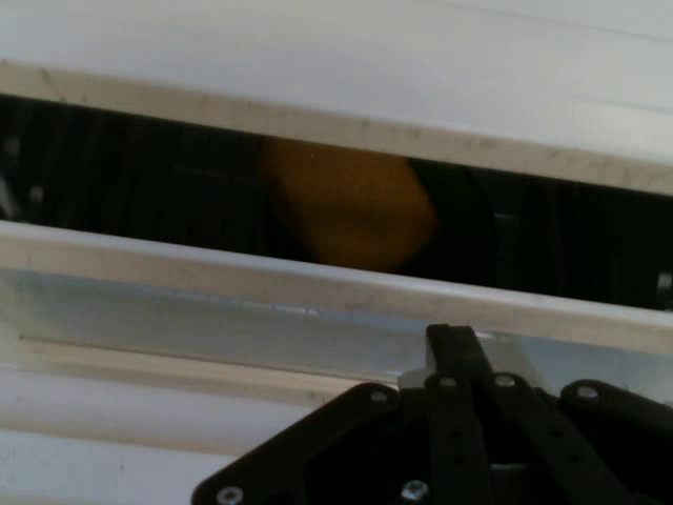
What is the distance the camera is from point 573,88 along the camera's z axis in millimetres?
207

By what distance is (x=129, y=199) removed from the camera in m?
0.497

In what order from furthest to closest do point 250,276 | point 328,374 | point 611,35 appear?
point 328,374 → point 611,35 → point 250,276

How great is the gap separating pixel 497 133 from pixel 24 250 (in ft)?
0.469

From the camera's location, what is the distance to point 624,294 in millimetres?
422

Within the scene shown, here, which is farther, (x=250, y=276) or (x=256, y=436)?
(x=256, y=436)

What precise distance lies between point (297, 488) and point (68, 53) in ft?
0.487

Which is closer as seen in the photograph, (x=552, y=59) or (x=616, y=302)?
(x=552, y=59)

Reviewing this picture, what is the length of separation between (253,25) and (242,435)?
0.324 meters

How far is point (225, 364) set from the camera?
0.420 m

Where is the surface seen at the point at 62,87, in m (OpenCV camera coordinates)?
(-0.082, -0.049, 0.192)

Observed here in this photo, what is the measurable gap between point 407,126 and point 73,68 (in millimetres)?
100

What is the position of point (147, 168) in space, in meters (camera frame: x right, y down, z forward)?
(-0.153, -0.067, 0.517)

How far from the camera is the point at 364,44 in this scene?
0.205m

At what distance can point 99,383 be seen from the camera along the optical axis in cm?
45.9

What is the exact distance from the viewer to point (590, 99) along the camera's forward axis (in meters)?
0.206

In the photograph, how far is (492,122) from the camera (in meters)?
0.197

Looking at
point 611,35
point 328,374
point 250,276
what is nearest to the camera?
point 250,276

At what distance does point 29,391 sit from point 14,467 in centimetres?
5.1

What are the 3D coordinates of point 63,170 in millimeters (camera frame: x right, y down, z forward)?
(-172, -51, 404)

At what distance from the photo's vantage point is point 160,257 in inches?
7.18

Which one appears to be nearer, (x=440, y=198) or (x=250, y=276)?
(x=250, y=276)

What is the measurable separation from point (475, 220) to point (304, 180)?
12.5cm
